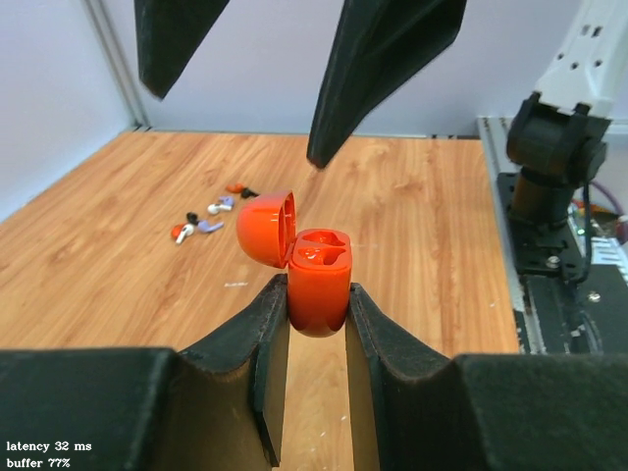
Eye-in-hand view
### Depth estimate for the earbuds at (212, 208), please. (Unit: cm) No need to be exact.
54 centimeters.

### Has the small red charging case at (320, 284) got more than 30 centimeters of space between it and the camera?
No.

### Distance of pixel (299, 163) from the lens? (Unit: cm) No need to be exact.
64 centimeters.

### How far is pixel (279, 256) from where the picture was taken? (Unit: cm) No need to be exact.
12 centimeters.

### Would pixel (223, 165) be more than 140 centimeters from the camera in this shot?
No.

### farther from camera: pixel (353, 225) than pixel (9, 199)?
No.

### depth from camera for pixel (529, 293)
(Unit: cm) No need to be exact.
39 centimeters.

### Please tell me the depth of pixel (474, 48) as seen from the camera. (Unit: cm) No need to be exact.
65 centimeters.

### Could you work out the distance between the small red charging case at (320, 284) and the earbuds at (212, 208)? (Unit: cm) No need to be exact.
46 centimeters.

